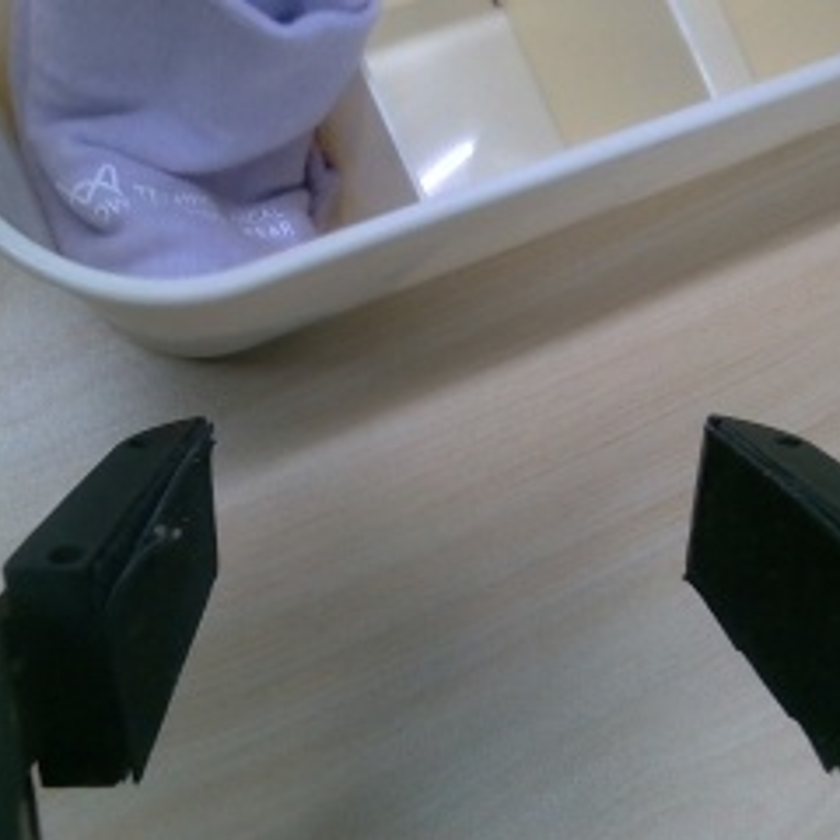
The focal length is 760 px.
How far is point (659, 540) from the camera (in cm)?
17.8
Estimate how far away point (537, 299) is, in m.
0.176
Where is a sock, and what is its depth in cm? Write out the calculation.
Pixel: (166, 120)
Edge pixels: (22, 138), (316, 138)
Size in the image = 316 − 22 = 294 px
True size ≈ 5.0 cm
Depth = focal length × true size ÷ size in the image = 760 × 5.0 ÷ 294 = 12.9 cm
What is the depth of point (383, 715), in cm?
16.1
